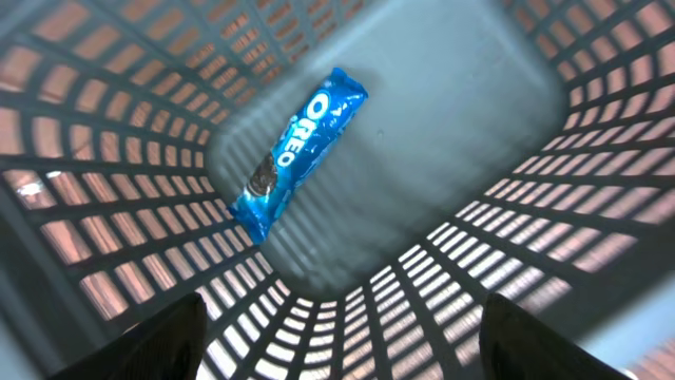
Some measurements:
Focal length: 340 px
Q: In the photo, is the basket located at (x=490, y=188) right or left of the blue Oreo pack?
A) right
B) left
A: A
Q: Looking at the frame, which way is the basket located at (x=490, y=188) from the blue Oreo pack, up or down?
A) down
B) up
A: A
Q: If the gripper travels 0.5m the way it's pointing, do its fingertips pass the point level with the blue Oreo pack?
A) No
B) Yes
A: B
